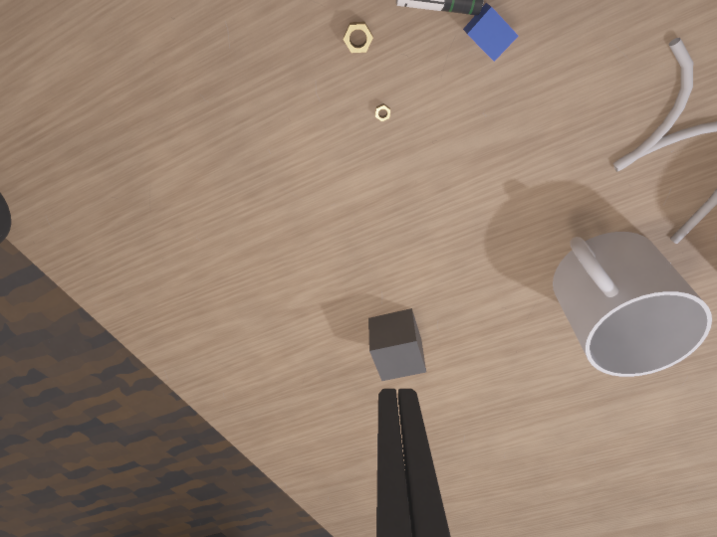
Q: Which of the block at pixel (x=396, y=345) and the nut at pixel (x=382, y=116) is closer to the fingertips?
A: the nut
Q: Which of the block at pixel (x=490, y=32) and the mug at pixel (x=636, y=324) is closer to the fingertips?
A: the block
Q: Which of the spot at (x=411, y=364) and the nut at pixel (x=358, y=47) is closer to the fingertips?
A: the nut at pixel (x=358, y=47)
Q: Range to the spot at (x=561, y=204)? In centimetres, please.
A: 38 cm
